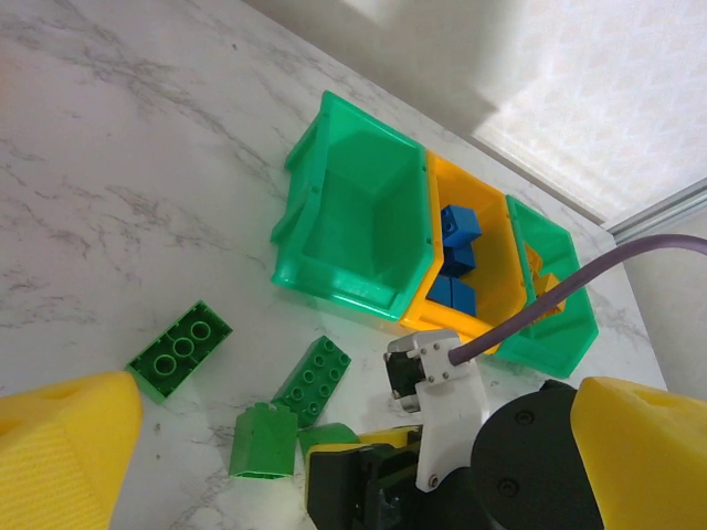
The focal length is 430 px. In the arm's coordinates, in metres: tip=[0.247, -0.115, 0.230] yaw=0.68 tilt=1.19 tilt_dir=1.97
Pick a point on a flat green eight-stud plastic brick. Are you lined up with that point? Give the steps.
Flat green eight-stud plastic brick: at (312, 379)
Going straight down, the gripper lands at: (141, 484)
Error right in the picture ≈ 0.095 m
Error up in the picture ≈ 0.076 m
Picture right, in the arm's axes = (cos(yaw), sin(yaw)) = (cos(0.68), sin(0.68)) = (0.778, 0.629)
Picture up, in the arm's axes = (-sin(yaw), cos(yaw)) = (-0.629, 0.778)
Move = error right × picture right + error up × picture up = 0.095 × (0.778, 0.629) + 0.076 × (-0.629, 0.778) = (0.026, 0.119) m
New position = tip + move = (0.247, -0.115) + (0.026, 0.119) = (0.273, 0.004) m
Distance to move = √(0.026² + 0.119²) = 0.122 m
Lined up (within 0.02 m)? 0.122 ≥ 0.02, so no
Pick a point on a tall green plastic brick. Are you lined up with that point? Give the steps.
Tall green plastic brick: at (262, 441)
Going straight down, the gripper lands at: (141, 484)
Error right in the picture ≈ 0.058 m
Error up in the picture ≈ 0.027 m
Picture right, in the arm's axes = (cos(yaw), sin(yaw)) = (cos(0.68), sin(0.68)) = (0.778, 0.629)
Picture up, in the arm's axes = (-sin(yaw), cos(yaw)) = (-0.629, 0.778)
Move = error right × picture right + error up × picture up = 0.058 × (0.778, 0.629) + 0.027 × (-0.629, 0.778) = (0.028, 0.057) m
New position = tip + move = (0.247, -0.115) + (0.028, 0.057) = (0.275, -0.058) m
Distance to move = √(0.028² + 0.057²) = 0.064 m
Lined up (within 0.02 m)? 0.064 ≥ 0.02, so no
